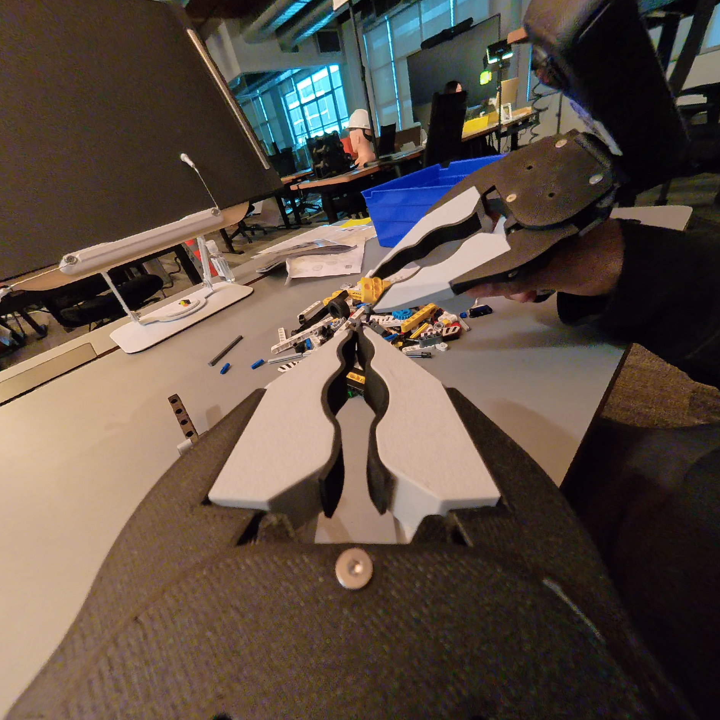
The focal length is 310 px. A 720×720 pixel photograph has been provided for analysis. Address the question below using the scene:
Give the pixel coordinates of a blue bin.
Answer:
[410,198]

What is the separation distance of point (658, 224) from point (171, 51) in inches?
28.77

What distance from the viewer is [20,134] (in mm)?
361

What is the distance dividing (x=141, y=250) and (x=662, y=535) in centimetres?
56.6

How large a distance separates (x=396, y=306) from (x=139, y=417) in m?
0.29

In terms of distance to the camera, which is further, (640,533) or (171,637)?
(640,533)

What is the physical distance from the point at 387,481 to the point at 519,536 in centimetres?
2.8

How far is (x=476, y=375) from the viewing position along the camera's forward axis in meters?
0.26

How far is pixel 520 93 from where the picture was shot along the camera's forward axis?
16.211ft

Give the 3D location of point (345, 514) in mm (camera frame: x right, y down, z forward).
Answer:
(-9, 93, 186)

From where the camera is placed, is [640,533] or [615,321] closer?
[640,533]

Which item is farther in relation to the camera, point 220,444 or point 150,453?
point 150,453

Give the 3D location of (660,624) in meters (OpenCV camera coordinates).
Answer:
(0.121, 0.106, 0.124)

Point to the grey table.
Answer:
(112, 428)

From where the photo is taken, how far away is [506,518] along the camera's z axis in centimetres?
6.2

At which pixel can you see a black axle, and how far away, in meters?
[225,350], 0.391 meters

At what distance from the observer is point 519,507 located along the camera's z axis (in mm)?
63

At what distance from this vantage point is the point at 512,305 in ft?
1.09

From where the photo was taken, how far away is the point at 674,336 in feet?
0.74

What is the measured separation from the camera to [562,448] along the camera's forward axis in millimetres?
188
